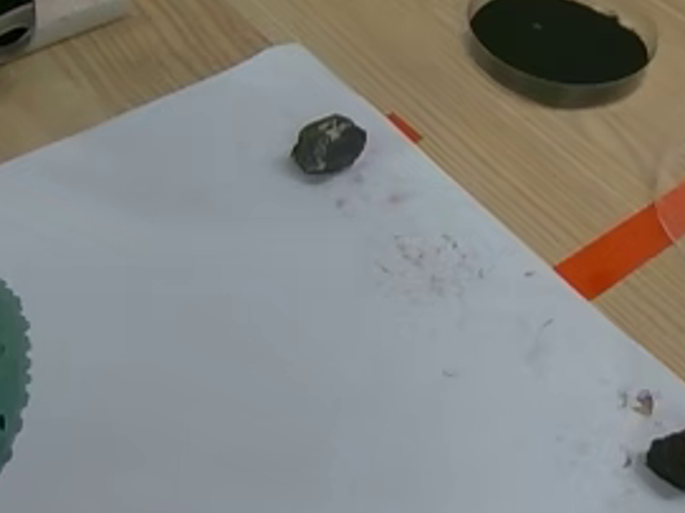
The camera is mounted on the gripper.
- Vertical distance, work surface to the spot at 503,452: 0 mm
